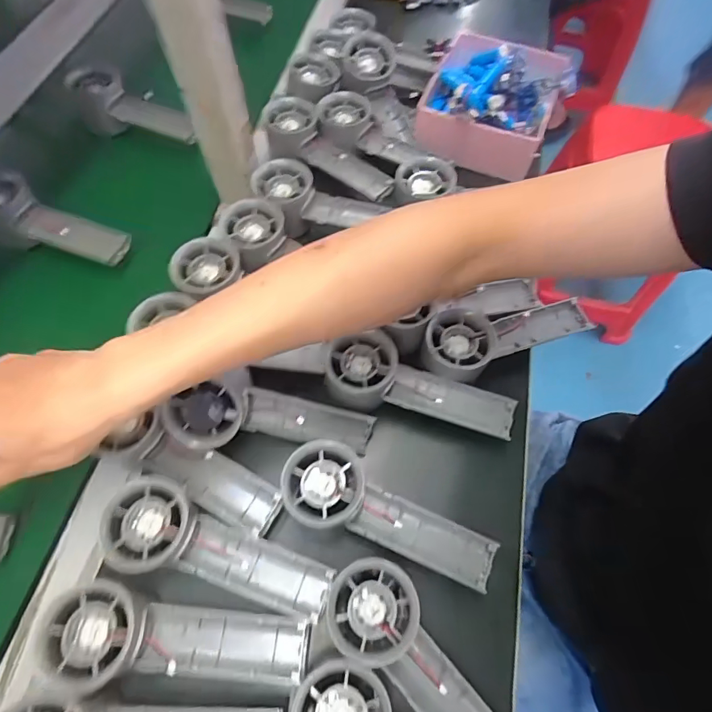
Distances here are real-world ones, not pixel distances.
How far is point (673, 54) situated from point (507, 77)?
4.217ft

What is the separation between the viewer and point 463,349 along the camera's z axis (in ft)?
1.260

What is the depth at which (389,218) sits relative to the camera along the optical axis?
29.1 cm

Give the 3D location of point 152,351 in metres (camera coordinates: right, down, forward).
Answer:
(-0.116, -0.003, 0.259)

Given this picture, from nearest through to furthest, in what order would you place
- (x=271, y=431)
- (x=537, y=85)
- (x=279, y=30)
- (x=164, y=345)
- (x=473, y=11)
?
(x=164, y=345) → (x=271, y=431) → (x=537, y=85) → (x=473, y=11) → (x=279, y=30)

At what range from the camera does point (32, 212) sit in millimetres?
434

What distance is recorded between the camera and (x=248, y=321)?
26.9 centimetres

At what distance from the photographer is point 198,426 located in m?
0.345

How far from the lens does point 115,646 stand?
27.4 centimetres

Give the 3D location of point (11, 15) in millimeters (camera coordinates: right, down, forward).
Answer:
(-702, -695, 929)

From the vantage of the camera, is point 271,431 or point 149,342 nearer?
point 149,342

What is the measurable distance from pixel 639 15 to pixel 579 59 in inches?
10.42

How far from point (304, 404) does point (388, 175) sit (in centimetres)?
26.9

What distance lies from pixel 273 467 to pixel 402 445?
118 millimetres

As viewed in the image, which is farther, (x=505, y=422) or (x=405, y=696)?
(x=505, y=422)

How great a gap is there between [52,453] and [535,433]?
48.7cm

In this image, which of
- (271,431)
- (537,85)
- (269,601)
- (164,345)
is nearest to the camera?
(164,345)

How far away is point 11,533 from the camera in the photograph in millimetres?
337

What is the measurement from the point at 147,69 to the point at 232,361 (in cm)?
72.5

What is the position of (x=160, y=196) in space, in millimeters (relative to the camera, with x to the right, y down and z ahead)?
(-241, -196, 560)

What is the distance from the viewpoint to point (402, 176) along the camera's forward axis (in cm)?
46.0

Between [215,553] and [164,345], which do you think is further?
[215,553]

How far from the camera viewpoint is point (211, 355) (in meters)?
0.266
